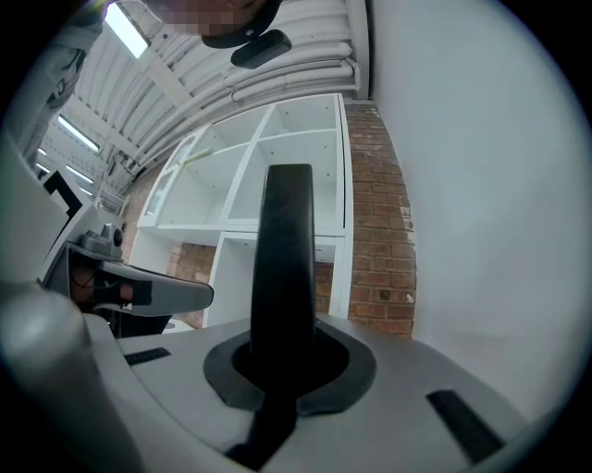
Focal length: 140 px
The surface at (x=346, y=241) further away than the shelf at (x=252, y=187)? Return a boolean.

False

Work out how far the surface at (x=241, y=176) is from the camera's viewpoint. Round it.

Approx. 36 centimetres

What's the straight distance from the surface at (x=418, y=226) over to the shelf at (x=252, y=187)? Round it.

Approx. 64 centimetres

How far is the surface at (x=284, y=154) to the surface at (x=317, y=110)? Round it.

Approx. 32 centimetres

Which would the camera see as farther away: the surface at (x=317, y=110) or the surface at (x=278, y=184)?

The surface at (x=317, y=110)

